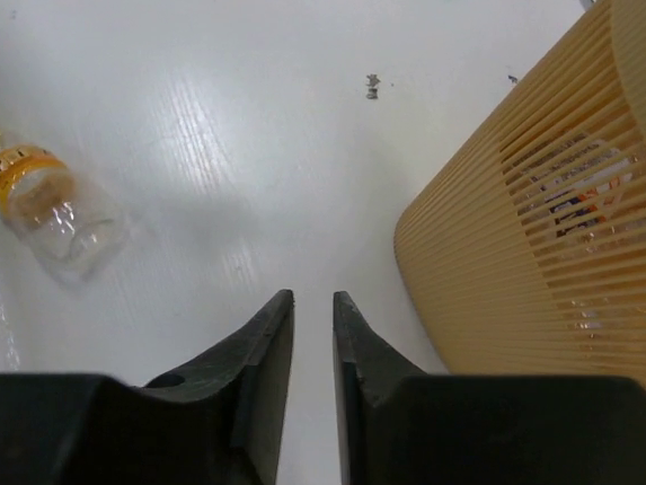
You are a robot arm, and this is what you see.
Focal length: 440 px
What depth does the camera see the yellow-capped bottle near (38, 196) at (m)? 0.339 m.
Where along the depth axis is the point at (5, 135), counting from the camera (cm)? 37.2 cm.
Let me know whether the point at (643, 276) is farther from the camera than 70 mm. Yep.
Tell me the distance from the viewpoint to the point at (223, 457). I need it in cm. 6.1 cm.
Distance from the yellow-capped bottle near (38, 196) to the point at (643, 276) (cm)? 38.3 cm.
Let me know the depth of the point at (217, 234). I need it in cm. 38.8 cm.
